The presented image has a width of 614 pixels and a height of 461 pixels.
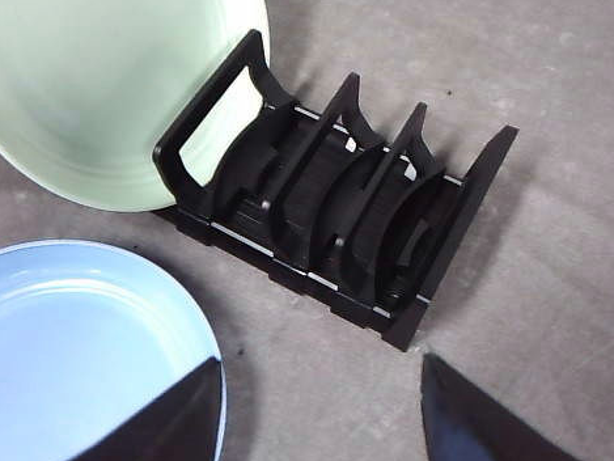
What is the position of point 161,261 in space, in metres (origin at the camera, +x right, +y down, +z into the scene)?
(-0.091, 0.019, 0.371)

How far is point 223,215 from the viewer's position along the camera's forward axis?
14.29 inches

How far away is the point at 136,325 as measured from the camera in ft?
1.12

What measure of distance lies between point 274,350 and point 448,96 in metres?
0.22

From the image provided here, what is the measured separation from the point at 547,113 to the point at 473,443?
38.0 centimetres

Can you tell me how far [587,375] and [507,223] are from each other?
4.05 inches

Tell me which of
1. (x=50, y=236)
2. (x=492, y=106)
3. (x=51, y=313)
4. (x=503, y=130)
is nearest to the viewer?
(x=503, y=130)

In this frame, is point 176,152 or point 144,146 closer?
point 176,152

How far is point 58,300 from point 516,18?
1.271ft

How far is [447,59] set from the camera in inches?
17.44

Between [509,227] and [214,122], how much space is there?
204 millimetres

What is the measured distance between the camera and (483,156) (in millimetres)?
328

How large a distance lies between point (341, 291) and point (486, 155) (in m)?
0.11

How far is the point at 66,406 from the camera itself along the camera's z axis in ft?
1.06

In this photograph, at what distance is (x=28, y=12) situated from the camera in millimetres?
308

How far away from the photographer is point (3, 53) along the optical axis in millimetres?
299

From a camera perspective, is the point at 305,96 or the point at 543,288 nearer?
the point at 543,288

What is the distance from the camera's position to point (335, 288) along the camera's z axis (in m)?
0.34

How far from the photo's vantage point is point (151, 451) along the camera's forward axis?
0.08m

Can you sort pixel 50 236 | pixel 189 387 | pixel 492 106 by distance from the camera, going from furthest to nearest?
pixel 492 106, pixel 50 236, pixel 189 387

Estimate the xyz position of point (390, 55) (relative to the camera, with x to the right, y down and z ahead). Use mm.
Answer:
(63, -132, 445)

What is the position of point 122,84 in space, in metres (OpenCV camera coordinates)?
(-0.108, -0.086, 0.352)

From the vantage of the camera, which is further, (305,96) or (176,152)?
(305,96)
